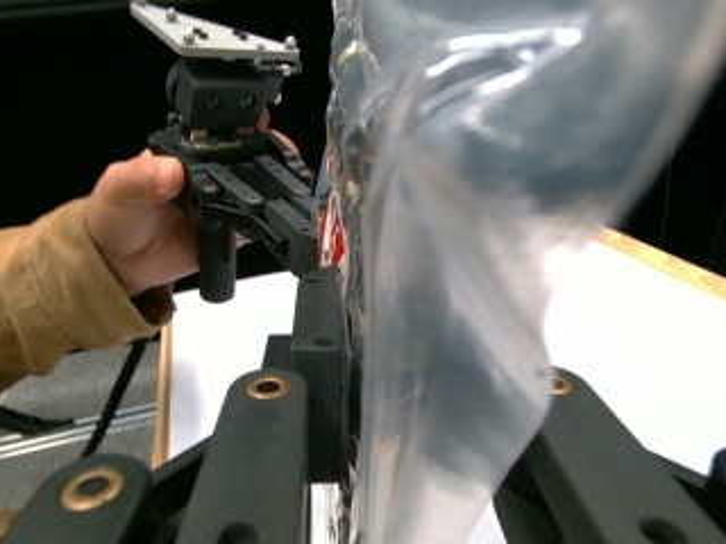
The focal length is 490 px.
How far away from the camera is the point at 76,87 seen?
2.546ft

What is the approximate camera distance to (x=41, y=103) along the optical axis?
76.4 cm

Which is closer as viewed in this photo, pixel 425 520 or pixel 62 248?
pixel 425 520

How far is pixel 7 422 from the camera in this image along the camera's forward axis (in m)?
1.22

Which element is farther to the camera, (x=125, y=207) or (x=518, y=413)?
(x=125, y=207)

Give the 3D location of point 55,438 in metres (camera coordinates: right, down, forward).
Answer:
(-0.816, 0.443, 1.257)

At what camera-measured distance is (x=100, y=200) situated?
0.29 meters

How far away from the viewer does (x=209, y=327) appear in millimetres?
490

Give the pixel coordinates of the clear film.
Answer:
[491,261]

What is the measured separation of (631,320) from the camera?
45.9 cm

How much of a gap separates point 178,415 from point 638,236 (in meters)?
1.54

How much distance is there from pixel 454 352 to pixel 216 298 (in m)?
0.28

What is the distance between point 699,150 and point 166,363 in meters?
1.50

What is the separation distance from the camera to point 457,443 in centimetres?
6.6

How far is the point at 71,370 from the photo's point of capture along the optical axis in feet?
5.05

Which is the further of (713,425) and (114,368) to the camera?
(114,368)

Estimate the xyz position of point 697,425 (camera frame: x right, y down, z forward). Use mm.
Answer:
(225, 103, 344)

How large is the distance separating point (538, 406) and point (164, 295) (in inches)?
13.48
